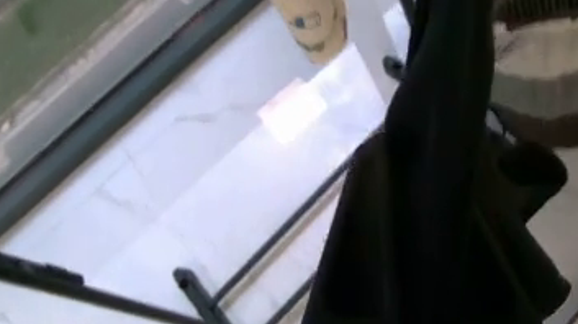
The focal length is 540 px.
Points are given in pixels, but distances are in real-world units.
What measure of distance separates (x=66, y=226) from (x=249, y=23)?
0.763 metres

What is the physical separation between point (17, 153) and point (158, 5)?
1.863 feet

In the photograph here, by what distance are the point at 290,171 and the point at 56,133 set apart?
0.730 meters

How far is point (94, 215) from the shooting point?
1.506m

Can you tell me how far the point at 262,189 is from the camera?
132.8cm

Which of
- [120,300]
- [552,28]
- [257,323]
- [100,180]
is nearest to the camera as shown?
[552,28]

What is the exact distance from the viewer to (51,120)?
1.568 meters

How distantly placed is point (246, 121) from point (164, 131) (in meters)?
0.254

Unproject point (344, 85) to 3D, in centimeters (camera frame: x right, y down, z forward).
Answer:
(14.3, -19.2, 136.2)

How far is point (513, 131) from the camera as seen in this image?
3.548 feet

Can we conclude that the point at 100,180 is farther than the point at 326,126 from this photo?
Yes

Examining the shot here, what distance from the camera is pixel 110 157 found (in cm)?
157.3

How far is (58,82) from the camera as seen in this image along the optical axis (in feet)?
4.953

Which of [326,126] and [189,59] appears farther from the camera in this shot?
[189,59]

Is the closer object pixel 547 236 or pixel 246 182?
pixel 547 236

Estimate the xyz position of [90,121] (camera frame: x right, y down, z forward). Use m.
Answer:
(-0.561, -0.112, 1.595)

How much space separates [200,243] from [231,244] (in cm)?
8.7

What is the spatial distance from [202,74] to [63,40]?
361mm

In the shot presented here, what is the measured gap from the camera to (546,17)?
1102 millimetres

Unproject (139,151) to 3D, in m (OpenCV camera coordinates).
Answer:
(-0.411, -0.027, 1.540)

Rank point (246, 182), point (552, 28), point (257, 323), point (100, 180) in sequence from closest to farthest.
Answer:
point (552, 28)
point (257, 323)
point (246, 182)
point (100, 180)

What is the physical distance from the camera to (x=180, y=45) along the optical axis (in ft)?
5.214

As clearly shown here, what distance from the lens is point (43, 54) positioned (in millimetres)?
1441
